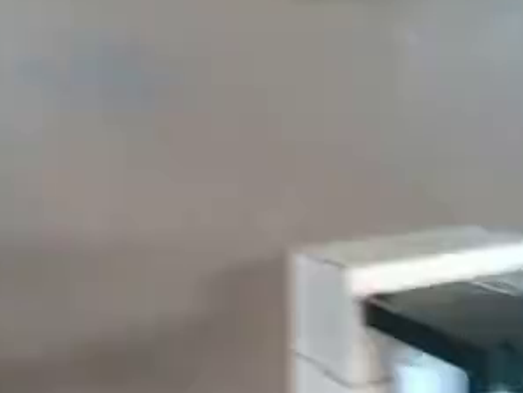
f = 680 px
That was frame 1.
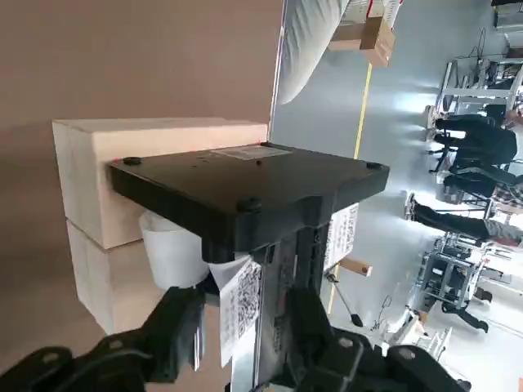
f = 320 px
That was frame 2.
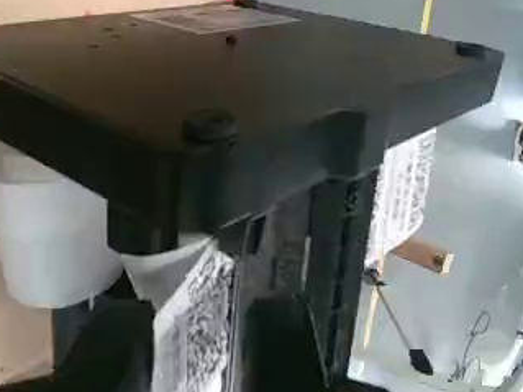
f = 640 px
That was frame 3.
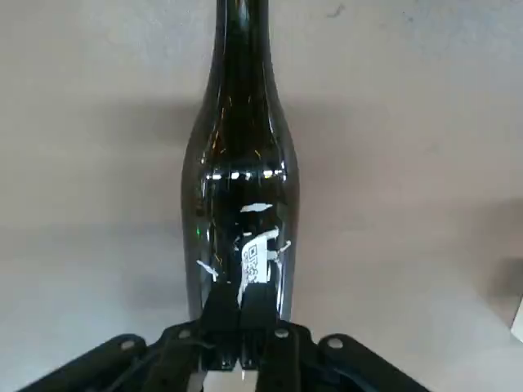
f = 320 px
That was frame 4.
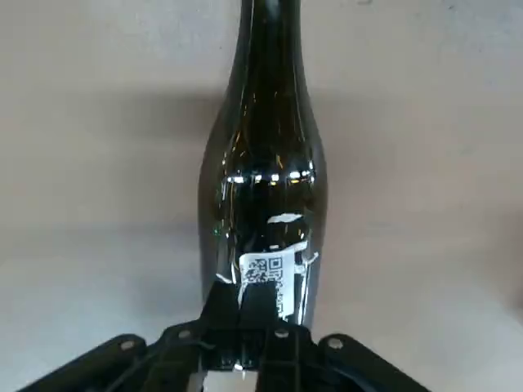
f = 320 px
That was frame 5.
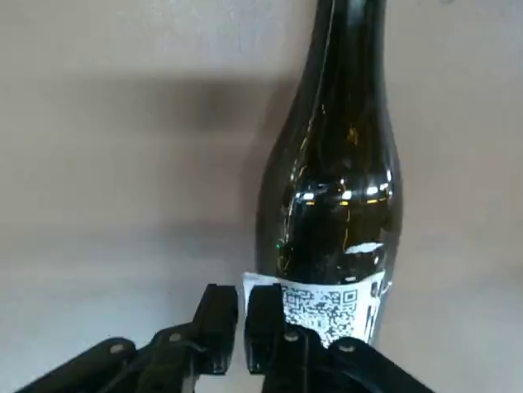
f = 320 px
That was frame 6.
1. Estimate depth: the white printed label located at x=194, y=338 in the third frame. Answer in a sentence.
Measured from the camera, the white printed label located at x=194, y=338 in the third frame is 18.6 centimeters away.
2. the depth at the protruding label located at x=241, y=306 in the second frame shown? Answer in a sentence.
The estimated depth of the protruding label located at x=241, y=306 in the second frame shown from the camera is 19.3 centimeters.
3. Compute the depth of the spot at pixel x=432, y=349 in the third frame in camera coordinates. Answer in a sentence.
Relative to the camera, the spot at pixel x=432, y=349 in the third frame sits at a depth of 376.6 centimeters.
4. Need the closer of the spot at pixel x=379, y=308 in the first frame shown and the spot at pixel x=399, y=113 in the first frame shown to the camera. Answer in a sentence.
Measured from the camera, the closer of the spot at pixel x=379, y=308 in the first frame shown and the spot at pixel x=399, y=113 in the first frame shown is the spot at pixel x=379, y=308 in the first frame shown.
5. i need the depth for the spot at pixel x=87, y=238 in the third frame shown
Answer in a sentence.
Relative to the camera, the spot at pixel x=87, y=238 in the third frame shown sits at a depth of 22.3 centimeters.
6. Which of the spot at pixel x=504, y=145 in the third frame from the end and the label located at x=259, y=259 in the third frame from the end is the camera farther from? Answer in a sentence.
Between the spot at pixel x=504, y=145 in the third frame from the end and the label located at x=259, y=259 in the third frame from the end, the more distant from the lens is the spot at pixel x=504, y=145 in the third frame from the end.
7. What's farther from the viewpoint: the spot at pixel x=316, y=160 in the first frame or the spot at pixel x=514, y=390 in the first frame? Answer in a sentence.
From the camera's viewpoint, the farther of the spot at pixel x=316, y=160 in the first frame and the spot at pixel x=514, y=390 in the first frame is the spot at pixel x=316, y=160 in the first frame.
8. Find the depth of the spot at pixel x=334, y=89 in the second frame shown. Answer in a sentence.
In camera coordinates, the spot at pixel x=334, y=89 in the second frame shown has a depth of 200.0 centimeters.
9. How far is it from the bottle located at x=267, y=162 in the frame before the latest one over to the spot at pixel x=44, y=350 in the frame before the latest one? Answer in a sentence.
The distance from the bottle located at x=267, y=162 in the frame before the latest one to the spot at pixel x=44, y=350 in the frame before the latest one is 28.6 centimeters.
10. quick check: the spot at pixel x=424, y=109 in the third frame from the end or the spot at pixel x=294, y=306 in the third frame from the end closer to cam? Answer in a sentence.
For the spot at pixel x=424, y=109 in the third frame from the end versus the spot at pixel x=294, y=306 in the third frame from the end, closer to the camera is the spot at pixel x=424, y=109 in the third frame from the end.
